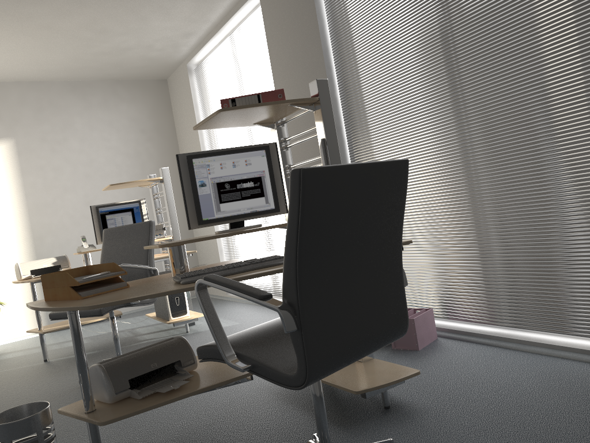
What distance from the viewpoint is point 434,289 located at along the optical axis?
3349 mm

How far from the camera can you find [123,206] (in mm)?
4979

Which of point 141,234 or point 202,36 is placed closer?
point 141,234

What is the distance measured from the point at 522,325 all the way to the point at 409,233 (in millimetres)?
945

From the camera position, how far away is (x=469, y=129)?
9.57 feet

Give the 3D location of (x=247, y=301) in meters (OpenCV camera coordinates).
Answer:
(-0.54, 0.90, 5.75)

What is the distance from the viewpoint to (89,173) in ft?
20.9

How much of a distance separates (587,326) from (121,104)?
5.90 m

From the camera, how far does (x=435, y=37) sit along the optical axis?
302 cm

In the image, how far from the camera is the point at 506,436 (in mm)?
1868

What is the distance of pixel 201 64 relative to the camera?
6.06 metres

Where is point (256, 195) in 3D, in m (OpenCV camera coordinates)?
(-0.20, -0.13, 2.60)

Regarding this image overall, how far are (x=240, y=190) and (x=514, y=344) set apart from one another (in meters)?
1.70

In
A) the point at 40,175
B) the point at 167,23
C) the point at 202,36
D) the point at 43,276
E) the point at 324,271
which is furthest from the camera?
the point at 40,175

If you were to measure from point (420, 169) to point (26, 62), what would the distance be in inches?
178

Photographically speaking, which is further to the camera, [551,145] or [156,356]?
[551,145]

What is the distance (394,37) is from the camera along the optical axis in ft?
10.8

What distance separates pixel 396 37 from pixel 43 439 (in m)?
2.90

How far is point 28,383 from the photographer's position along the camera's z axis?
3819 millimetres

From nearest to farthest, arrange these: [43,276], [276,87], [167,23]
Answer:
[43,276]
[276,87]
[167,23]

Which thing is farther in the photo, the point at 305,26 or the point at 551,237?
the point at 305,26

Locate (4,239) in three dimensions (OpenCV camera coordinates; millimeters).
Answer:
(-3333, 209, 5871)

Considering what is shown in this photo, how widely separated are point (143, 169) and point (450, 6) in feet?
15.8
